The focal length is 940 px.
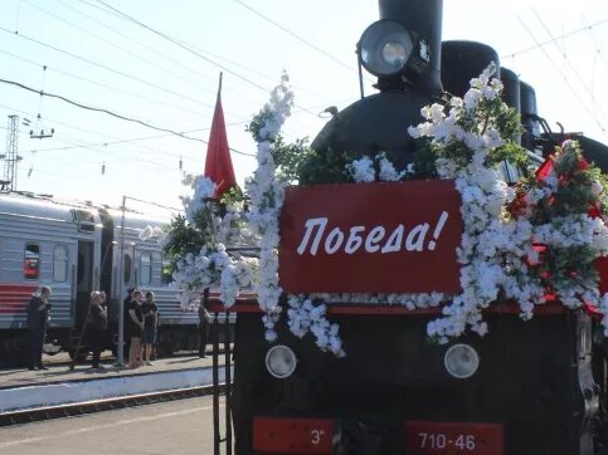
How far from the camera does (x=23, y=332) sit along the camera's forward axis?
19.3m

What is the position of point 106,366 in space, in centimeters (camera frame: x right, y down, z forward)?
(-395, 280, 1927)

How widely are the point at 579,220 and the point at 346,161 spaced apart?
5.23ft

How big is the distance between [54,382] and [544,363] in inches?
427

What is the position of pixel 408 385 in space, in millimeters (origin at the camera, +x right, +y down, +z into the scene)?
(624, 944, 5560)

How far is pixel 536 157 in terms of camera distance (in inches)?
304

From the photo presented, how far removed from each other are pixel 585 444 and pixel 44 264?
52.3ft

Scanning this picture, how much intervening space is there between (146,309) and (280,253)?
1393cm

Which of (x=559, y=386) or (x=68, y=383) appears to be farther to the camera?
(x=68, y=383)

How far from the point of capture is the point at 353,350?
574 centimetres

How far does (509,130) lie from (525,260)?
0.79m

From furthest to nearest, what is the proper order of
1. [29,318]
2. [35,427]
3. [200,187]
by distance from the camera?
[29,318] → [35,427] → [200,187]

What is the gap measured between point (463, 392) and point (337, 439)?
775 mm

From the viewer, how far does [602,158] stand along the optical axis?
9.41 metres

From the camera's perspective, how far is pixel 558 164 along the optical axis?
17.4 feet

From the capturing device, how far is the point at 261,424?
5.78m

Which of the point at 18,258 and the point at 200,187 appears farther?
the point at 18,258

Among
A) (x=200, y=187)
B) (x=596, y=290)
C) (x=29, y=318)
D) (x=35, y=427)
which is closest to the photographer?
(x=596, y=290)

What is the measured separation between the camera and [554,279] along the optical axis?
203 inches

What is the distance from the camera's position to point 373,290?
549 centimetres

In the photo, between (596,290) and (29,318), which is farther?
(29,318)

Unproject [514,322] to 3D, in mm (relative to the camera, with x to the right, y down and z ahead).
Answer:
(1217, 551, 5340)

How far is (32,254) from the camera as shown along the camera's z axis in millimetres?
19659
